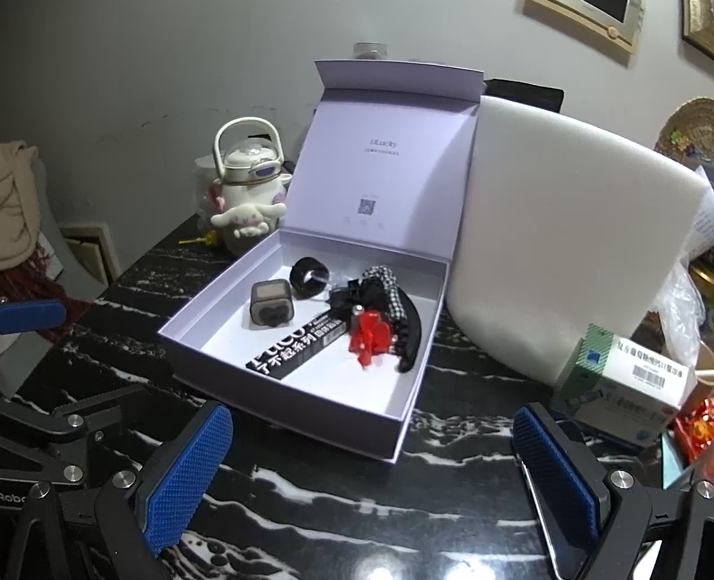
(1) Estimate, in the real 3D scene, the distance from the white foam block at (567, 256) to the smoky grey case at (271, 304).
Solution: 28.4 centimeters
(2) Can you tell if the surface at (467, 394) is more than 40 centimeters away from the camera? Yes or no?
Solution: no
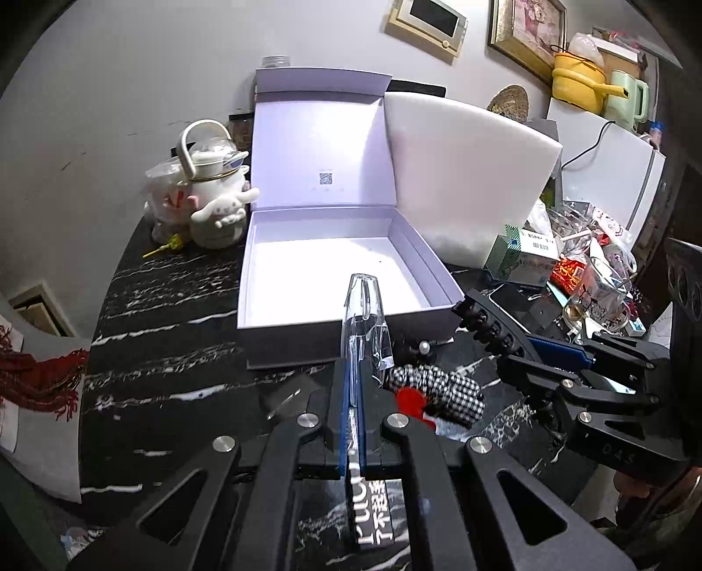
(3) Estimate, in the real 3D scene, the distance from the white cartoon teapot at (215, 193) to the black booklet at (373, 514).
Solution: 38.6 centimeters
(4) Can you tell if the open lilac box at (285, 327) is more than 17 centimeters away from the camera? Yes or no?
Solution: yes
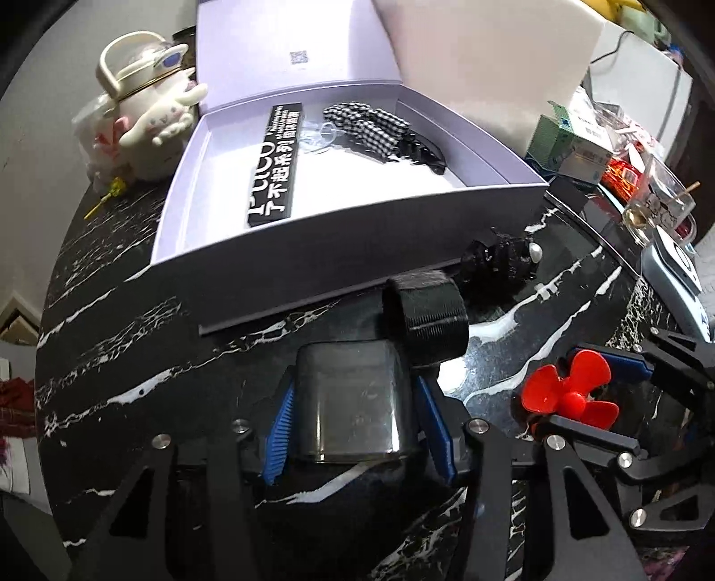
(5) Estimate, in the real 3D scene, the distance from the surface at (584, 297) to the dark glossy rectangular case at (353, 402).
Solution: 19.1 centimeters
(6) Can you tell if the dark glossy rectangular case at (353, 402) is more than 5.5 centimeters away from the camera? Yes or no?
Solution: yes
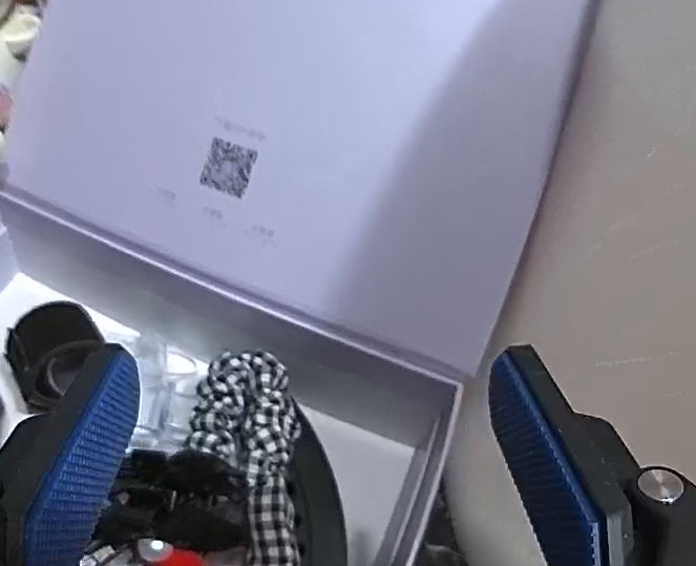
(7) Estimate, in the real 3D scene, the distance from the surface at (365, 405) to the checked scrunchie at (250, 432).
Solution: 5.5 centimeters
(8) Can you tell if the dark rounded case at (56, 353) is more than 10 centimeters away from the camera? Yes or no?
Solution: yes
